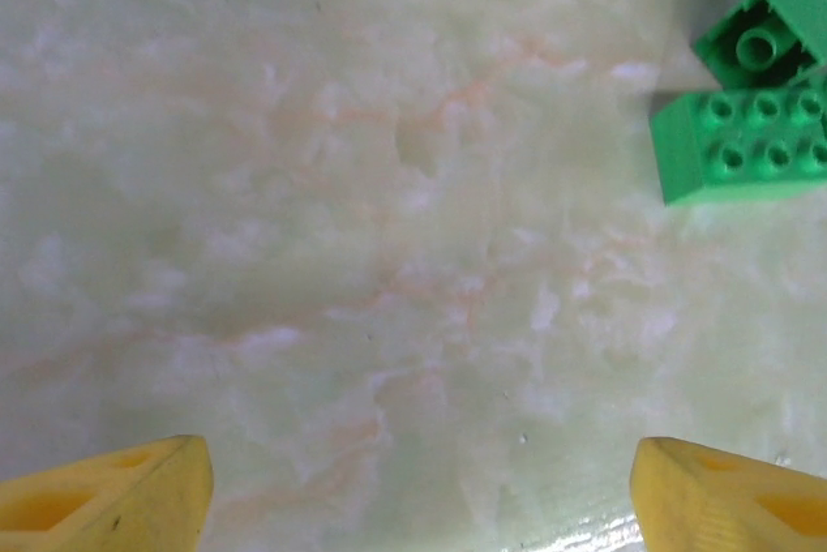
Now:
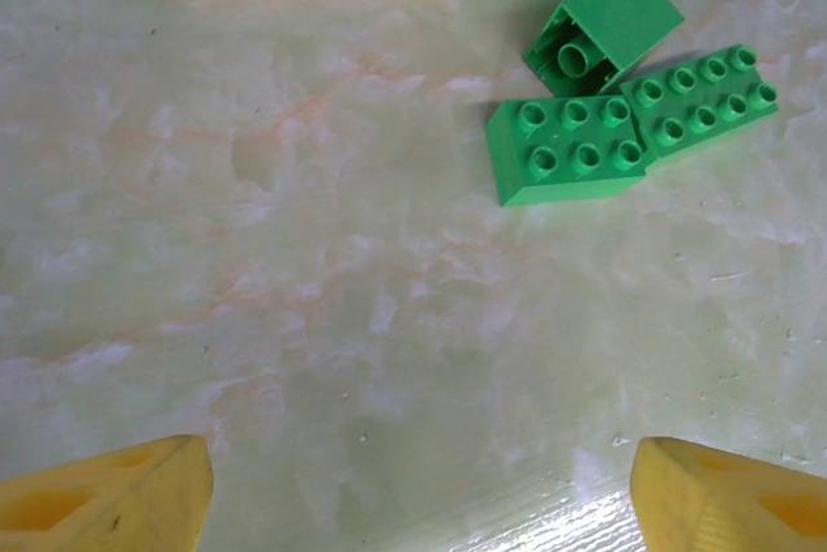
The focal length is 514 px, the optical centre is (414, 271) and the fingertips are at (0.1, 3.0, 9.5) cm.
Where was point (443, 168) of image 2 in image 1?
[607, 160]
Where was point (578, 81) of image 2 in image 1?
[752, 72]
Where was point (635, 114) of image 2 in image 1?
[825, 111]
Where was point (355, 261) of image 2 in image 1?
[517, 255]
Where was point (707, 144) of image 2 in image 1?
out of view
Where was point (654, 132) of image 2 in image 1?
out of view
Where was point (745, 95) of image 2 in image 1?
out of view
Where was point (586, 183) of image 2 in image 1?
[769, 185]
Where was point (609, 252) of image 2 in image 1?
[777, 259]
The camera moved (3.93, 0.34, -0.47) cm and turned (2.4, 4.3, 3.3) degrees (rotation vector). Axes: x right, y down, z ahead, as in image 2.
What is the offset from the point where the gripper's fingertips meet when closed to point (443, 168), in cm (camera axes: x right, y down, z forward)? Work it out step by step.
In image 1: (607, 160)
Lens distortion: small
Corrected for the turn = (607, 160) rotated by (-2.4, -4.3, -3.3) degrees = (557, 175)
Shift in x = 557 - 443 = 114 px
Pixels from centre = 557 - 414 = 143 px
Depth = (focal length * move right - pixels from centre * move ahead) / shift = (514 * 3.93 - 143 * (-0.47)) / 114 = (2020.02 - (-67.21)) / 114 = 2087.23 / 114 = 18.3 cm
Right of the camera = (x - centre x) * depth / focal length = (443 - 414) * 18.3 / 514 = 1.0 cm
Down from the camera = (y - centre y) * depth / focal length = (168 - 271) * 18.3 / 514 = -3.7 cm
Offset = (right, down, depth) - fingertips = (1.0, -3.7, 18.3) - (0.1, 3.0, 9.5) = (0.9, -6.7, 8.8) cm
Between the fingers? no
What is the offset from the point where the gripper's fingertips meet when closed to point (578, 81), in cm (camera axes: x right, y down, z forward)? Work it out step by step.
In image 1: (752, 72)
Lens distortion: small
Corrected for the turn = (752, 72) rotated by (-2.4, -4.3, -3.3) degrees = (684, 88)
Shift in x = 684 - 578 = 106 px
Pixels from centre = 684 - 414 = 270 px
Depth = (focal length * move right - pixels from centre * move ahead) / shift = (514 * 3.93 - 270 * (-0.47)) / 106 = (2020.02 - (-126.9)) / 106 = 2146.92 / 106 = 20.3 cm
Right of the camera = (x - centre x) * depth / focal length = (578 - 414) * 20.3 / 514 = 6.5 cm
Down from the camera = (y - centre y) * depth / focal length = (81 - 271) * 20.3 / 514 = -7.5 cm
Offset = (right, down, depth) - fingertips = (6.5, -7.5, 20.3) - (0.1, 3.0, 9.5) = (6.4, -10.5, 10.8) cm
Between the fingers? no
